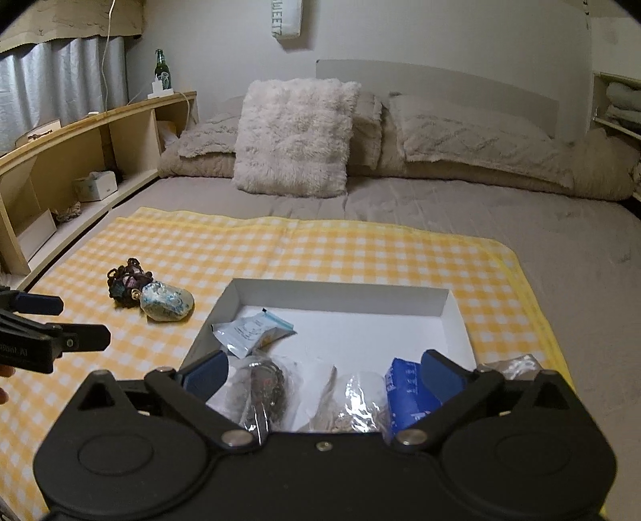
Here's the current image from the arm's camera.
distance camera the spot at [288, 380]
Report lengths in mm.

322 millimetres

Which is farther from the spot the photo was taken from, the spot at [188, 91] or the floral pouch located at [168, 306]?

the spot at [188, 91]

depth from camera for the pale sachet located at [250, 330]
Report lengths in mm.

387 millimetres

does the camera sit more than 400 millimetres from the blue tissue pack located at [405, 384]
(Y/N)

N

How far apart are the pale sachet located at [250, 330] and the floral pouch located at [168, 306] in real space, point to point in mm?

142 millimetres

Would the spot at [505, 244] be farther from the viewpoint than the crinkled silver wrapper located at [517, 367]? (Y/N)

Y

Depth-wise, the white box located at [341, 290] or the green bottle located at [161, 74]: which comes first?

the white box

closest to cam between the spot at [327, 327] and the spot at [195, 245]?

the spot at [327, 327]

